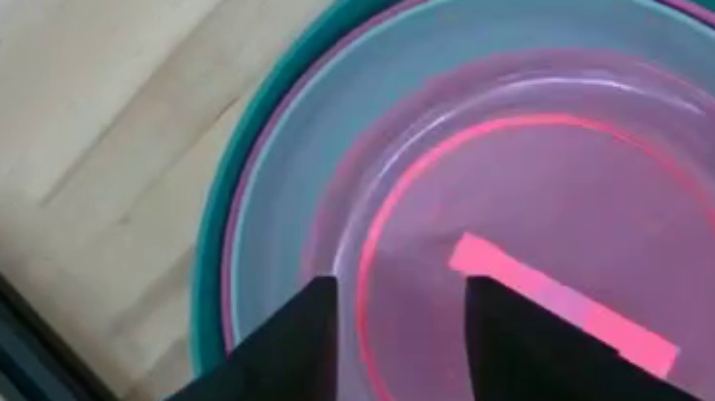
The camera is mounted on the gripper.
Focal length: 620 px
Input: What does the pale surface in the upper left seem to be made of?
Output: It seems to be made of wood.
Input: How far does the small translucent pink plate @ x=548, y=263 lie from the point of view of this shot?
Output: ~206 millimetres
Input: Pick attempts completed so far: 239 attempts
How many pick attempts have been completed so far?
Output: 239 attempts have been completed so far.
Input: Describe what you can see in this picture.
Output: Several round plates in teal, pink and light blue are stacked on a pale wooden surface, with a smaller see-through pink one on top. A bright pink strip lies on the top plate. Two black gripper fingers reach in from the bottom, and part of a dark object shows in the lower left corner.
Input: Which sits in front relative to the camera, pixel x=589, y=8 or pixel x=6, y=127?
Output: pixel x=589, y=8
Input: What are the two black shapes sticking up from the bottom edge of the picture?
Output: They appear to be the fingers of the gripper.
